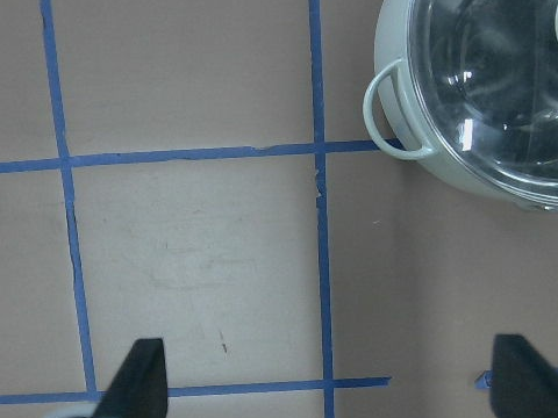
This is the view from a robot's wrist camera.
(1) Is the surface at x=152, y=283 less than 20 cm from the camera? (yes/no)
Solution: no
(2) Is the surface at x=549, y=376 less than 20 cm from the camera? (yes/no)
Solution: yes
(3) Is the surface at x=429, y=252 less than 29 cm from the camera? (yes/no)
Solution: no
(4) Is the surface at x=444, y=314 less than 20 cm from the camera? (yes/no)
Solution: no
